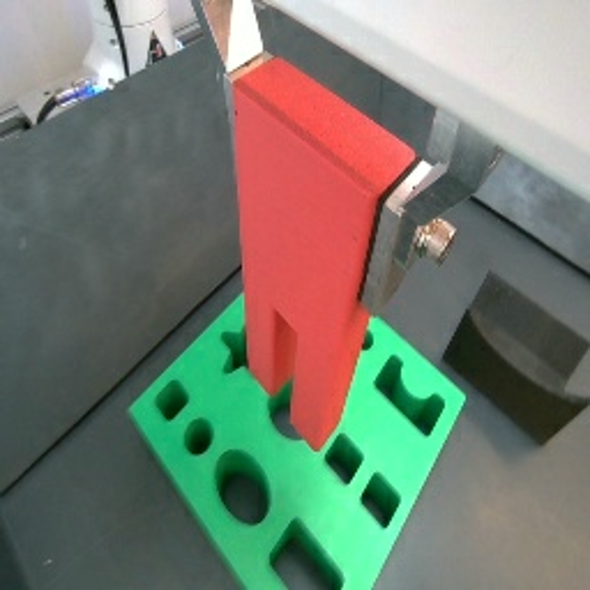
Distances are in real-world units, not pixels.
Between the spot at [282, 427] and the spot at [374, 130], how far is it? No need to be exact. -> 31 cm
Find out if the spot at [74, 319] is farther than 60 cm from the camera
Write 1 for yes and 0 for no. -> 0
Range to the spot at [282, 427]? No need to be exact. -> 39 cm
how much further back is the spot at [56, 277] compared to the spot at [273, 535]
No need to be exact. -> 6 cm
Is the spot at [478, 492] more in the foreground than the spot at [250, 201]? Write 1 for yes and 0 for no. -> 0
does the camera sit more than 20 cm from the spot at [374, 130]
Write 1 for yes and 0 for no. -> 0
